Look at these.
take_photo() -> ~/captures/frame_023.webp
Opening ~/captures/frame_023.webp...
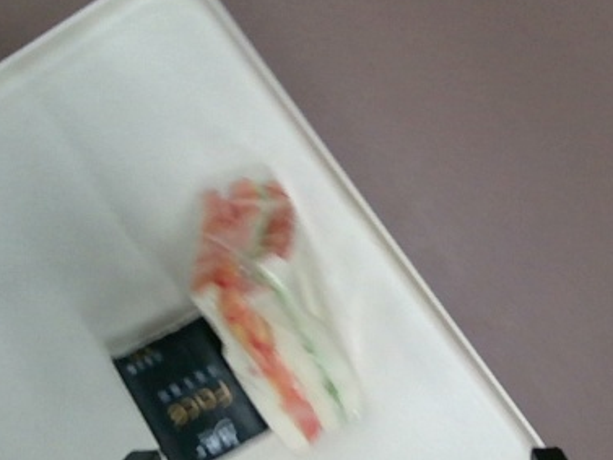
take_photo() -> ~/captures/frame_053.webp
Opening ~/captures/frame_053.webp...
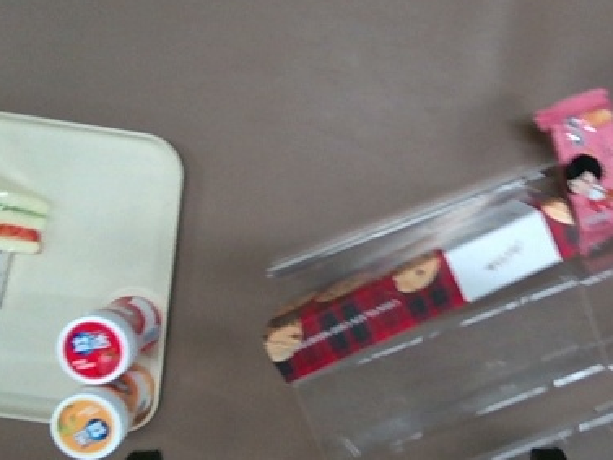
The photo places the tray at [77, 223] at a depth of 57.6 cm.
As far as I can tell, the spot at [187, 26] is 55.0 cm from the camera.
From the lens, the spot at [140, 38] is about 55.5 cm away.
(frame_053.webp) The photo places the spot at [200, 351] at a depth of 57.7 cm.
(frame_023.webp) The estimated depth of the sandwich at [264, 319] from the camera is 34.2 cm.
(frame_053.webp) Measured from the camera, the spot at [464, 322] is 54.0 cm away.
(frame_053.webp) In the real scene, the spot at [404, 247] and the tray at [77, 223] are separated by 28.5 cm, point to point.
